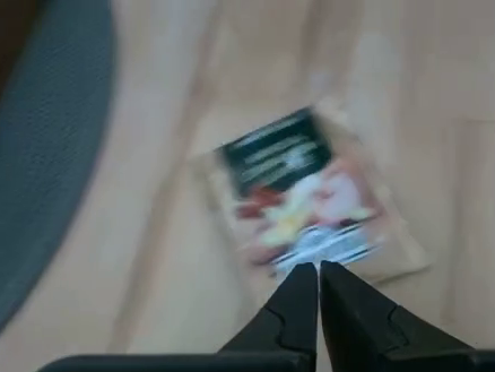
### Estimate how far the dark label at (280, 153) sits to the left or right of the gripper tips. Use centimetres. No need to be exact.
left 1 centimetre

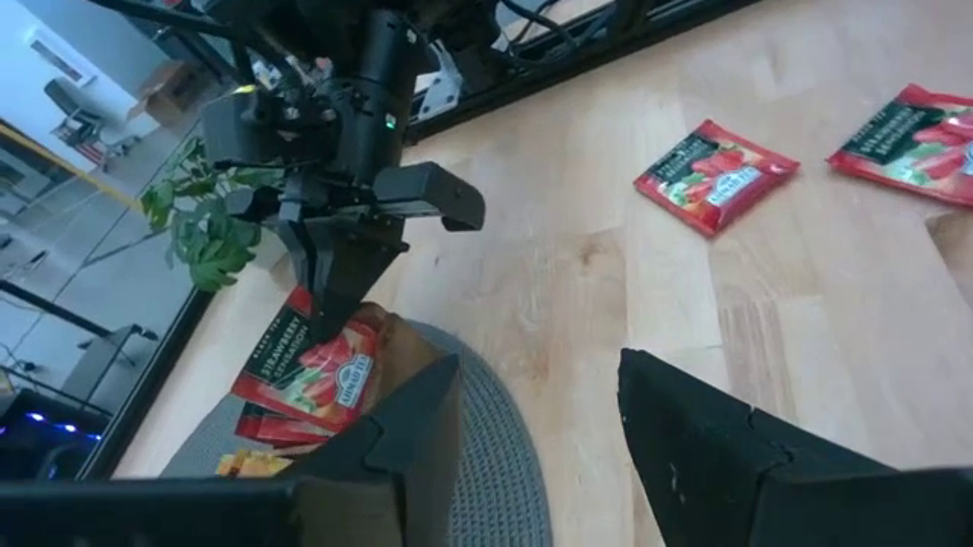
### Estimate how far the red strawberry packet at (715, 175) sits to the left or right of the gripper tips.
Options: left 13 centimetres | right 13 centimetres
right 13 centimetres

